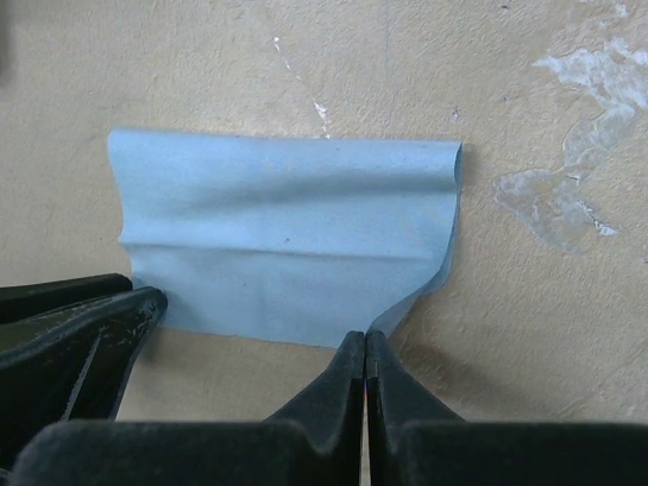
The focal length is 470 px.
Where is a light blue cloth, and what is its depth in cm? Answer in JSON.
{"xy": [294, 240], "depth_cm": 17.1}
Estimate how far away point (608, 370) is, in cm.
14.9
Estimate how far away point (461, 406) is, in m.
0.167
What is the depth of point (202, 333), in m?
0.194
